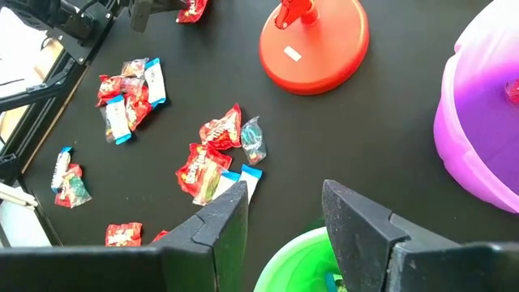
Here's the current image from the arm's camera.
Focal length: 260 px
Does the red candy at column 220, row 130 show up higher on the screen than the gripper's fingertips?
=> Yes.
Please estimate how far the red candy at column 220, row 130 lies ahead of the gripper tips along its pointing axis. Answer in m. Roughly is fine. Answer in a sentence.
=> The fingertips would draw level with the red candy at column 220, row 130 after a forward move of 0.27 m.
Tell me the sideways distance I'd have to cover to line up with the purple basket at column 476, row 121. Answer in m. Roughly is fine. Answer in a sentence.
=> The TCP must translate sideways to align with the purple basket at column 476, row 121, by 0.22 m to the right.
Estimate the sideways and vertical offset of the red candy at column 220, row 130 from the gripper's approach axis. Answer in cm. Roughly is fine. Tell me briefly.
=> Go 8 cm to the left and 6 cm down.
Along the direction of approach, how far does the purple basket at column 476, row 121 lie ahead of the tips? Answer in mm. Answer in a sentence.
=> The axial distance from the jaws to the purple basket at column 476, row 121 is 175 mm.
